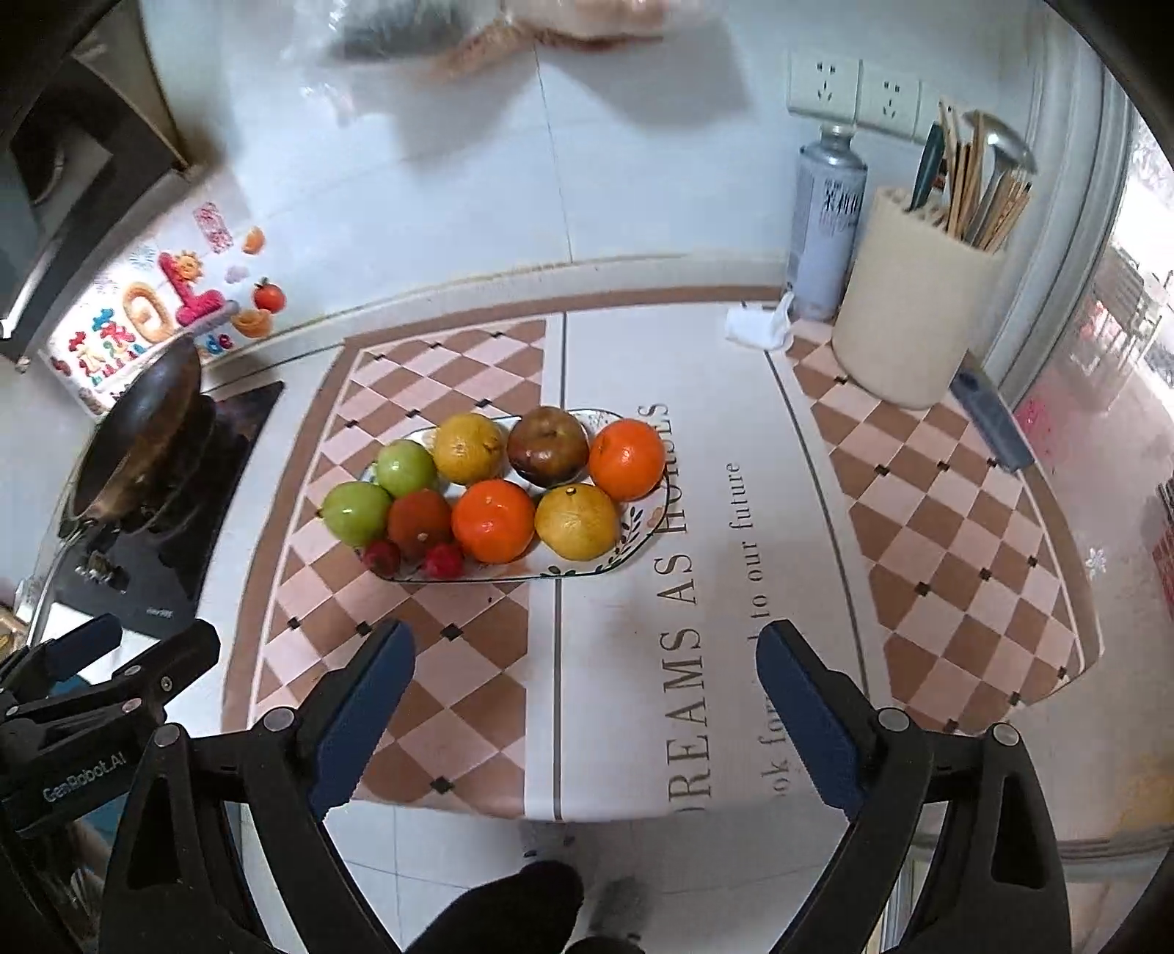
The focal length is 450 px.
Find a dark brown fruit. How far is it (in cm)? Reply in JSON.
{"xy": [549, 446], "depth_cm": 33.9}
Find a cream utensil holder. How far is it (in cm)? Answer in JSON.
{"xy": [918, 309], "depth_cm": 30.5}
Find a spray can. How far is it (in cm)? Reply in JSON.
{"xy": [830, 221], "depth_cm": 36.7}
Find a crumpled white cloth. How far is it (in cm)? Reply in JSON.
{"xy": [760, 327], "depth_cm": 46.5}
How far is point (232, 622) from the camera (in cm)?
35.3
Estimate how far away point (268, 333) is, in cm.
55.7
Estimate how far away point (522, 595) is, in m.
0.342
